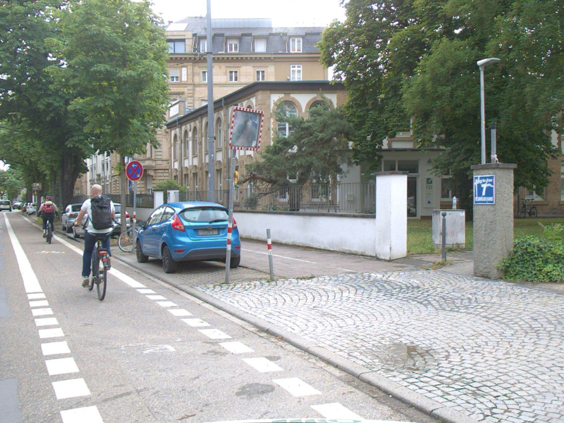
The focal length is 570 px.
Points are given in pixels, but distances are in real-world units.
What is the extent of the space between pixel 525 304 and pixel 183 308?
4.81 m

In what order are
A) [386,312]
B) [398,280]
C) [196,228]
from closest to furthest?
[386,312] < [398,280] < [196,228]

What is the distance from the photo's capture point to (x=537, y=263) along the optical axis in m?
9.81

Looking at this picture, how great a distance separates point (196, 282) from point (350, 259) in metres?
4.03

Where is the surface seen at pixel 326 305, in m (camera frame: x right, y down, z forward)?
(0.67, 1.34, 8.49)

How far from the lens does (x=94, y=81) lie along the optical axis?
1911 cm

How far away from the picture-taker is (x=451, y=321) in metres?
7.27

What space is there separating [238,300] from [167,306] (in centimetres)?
110

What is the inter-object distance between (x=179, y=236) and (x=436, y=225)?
21.4ft

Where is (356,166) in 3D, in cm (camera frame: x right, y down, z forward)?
(417, -241, 3181)

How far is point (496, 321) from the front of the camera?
712cm

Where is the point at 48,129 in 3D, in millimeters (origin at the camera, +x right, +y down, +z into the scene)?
(-15154, -5081, 36968)

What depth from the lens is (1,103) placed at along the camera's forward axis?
38910 mm

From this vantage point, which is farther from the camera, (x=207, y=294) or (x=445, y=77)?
(x=445, y=77)

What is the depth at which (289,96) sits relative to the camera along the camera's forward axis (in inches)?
1333

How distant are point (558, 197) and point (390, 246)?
81.9 feet

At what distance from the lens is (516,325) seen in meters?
6.95

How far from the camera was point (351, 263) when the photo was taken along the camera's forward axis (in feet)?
40.9

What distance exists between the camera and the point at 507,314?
742cm

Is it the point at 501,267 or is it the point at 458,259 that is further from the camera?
the point at 458,259

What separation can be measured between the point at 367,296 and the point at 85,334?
4210 mm

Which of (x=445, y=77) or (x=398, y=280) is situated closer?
(x=398, y=280)

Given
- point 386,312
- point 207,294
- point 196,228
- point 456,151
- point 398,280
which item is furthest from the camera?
point 456,151
